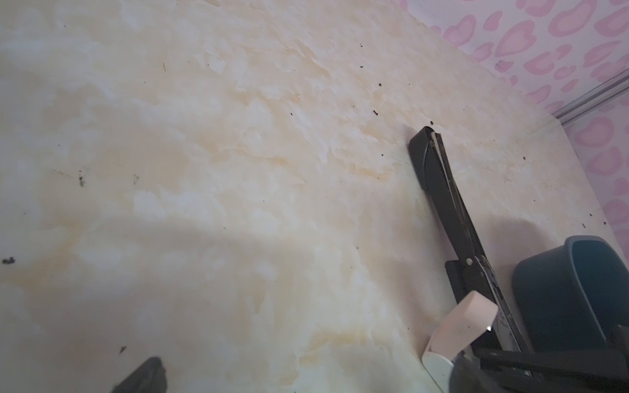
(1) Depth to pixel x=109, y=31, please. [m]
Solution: 0.208
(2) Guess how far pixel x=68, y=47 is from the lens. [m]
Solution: 0.187
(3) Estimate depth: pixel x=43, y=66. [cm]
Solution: 17.5
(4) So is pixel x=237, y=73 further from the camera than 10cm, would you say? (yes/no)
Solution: yes
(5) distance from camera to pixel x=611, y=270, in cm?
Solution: 37.7
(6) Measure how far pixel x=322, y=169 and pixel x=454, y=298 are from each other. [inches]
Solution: 6.8
